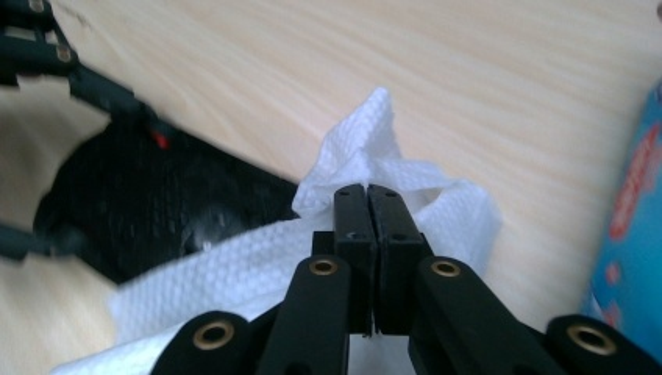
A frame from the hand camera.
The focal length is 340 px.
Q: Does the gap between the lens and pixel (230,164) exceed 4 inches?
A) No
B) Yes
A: B
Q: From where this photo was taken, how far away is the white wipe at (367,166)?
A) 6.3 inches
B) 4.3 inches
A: B
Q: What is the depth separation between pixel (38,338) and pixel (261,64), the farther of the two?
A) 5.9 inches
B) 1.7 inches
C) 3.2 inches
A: C
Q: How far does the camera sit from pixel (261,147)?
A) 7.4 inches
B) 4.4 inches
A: A
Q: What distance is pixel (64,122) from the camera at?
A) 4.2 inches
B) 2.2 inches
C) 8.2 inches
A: C
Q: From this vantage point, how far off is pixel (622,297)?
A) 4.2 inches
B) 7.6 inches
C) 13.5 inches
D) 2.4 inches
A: A
